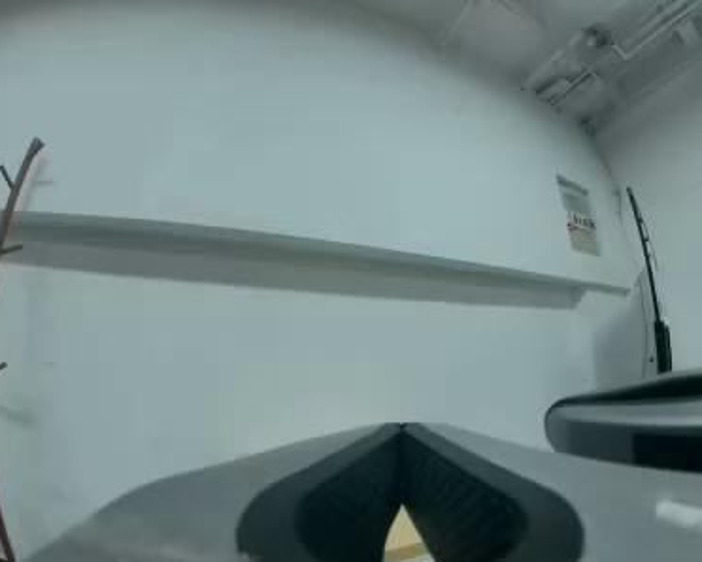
(1) closer one? the surface at x=267, y=410 / the surface at x=397, y=38
Solution: It's the surface at x=267, y=410.
(2) The surface at x=284, y=42 is how far from the camera?
Solution: Maybe 111.5 centimetres.
(3) Tell me how far into the scene the surface at x=397, y=406 sits, measured from the camera.
Solution: Roughly 104.6 centimetres from the viewpoint.
(4) Determine the distance from the surface at x=397, y=38 to the surface at x=467, y=347.
Solution: 175.6 centimetres
(5) Find the distance between the surface at x=467, y=347 and the camera.
Solution: Maybe 118.7 centimetres.
(6) If I'm looking through this camera, how far away is the surface at x=338, y=95?
Solution: It's 112.0 centimetres away.
(7) From this vantage point, how far off is the surface at x=436, y=289?
Solution: Somewhere near 120.8 centimetres.
